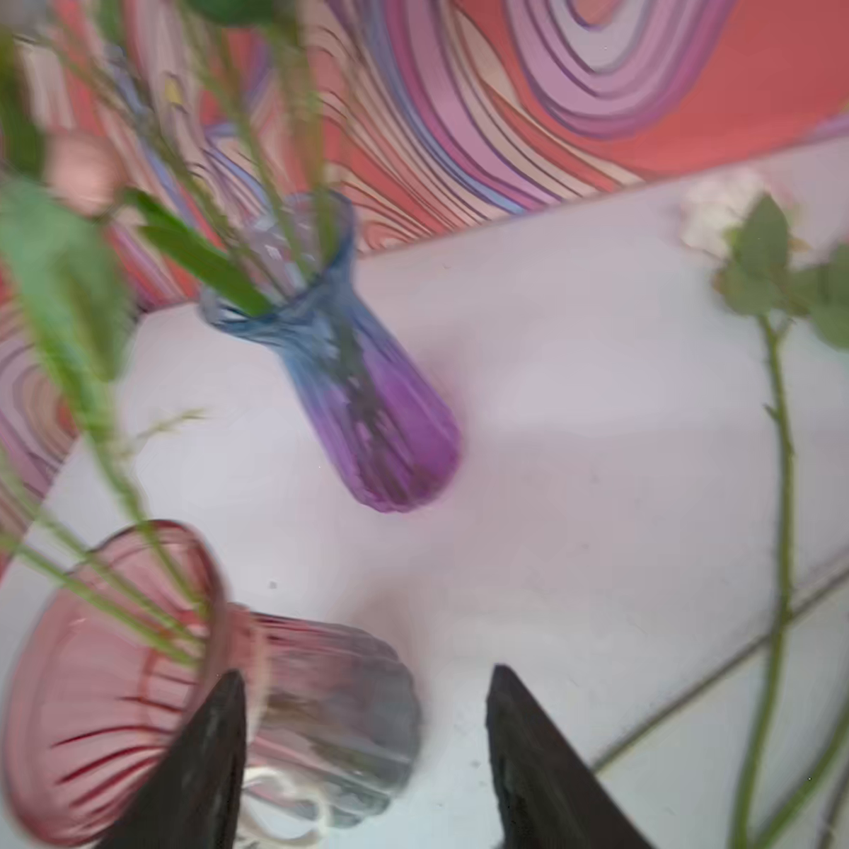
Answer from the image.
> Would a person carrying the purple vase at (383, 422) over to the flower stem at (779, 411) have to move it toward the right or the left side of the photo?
Right.
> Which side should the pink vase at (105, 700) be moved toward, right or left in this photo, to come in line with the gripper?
Right.
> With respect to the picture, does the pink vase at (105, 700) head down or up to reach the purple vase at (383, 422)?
Up.
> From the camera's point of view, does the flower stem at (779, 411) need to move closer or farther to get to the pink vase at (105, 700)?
Closer.
